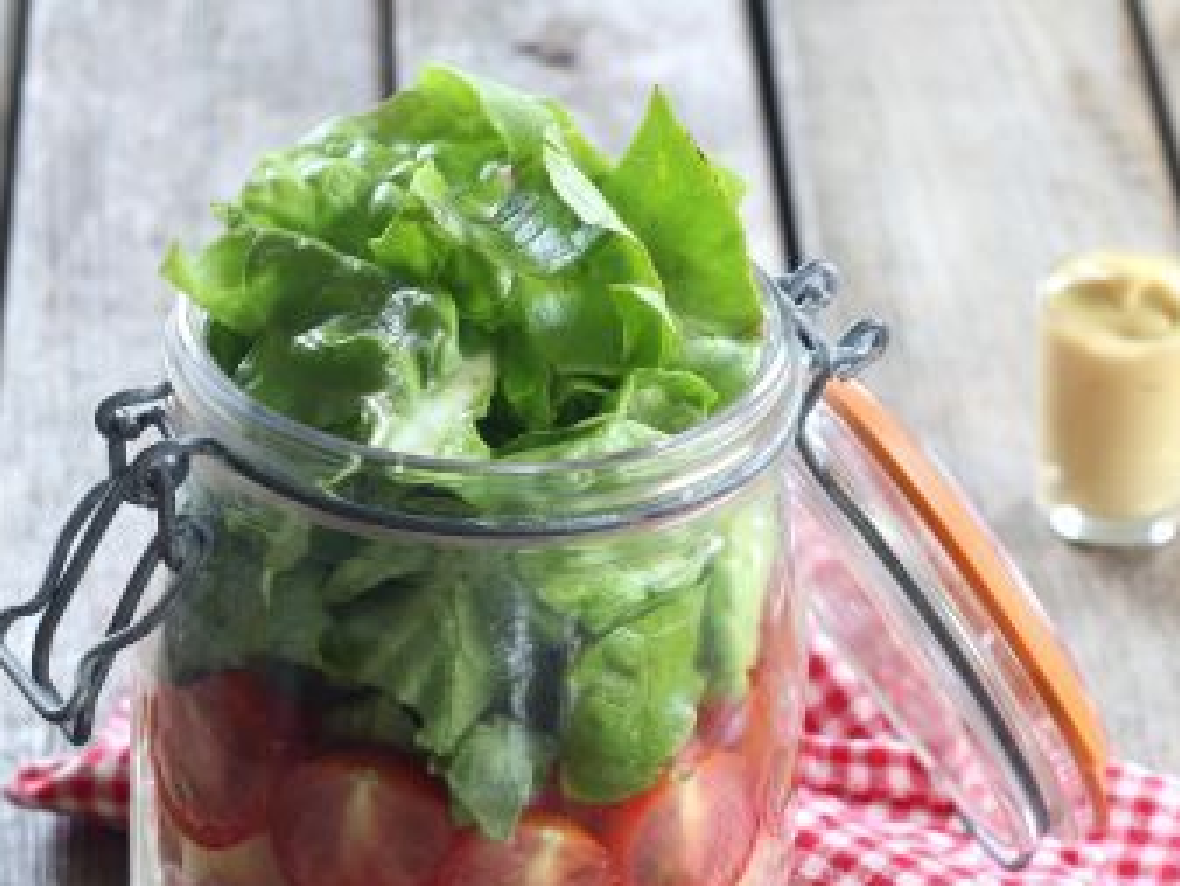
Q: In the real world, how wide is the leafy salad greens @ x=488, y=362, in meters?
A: 0.112 meters
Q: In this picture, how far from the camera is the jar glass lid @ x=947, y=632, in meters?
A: 0.779 meters
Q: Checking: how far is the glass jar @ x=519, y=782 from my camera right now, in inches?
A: 28.3 inches
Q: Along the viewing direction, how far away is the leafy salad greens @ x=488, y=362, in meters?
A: 0.719 meters
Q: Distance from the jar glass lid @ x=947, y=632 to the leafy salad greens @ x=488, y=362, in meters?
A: 0.102 meters
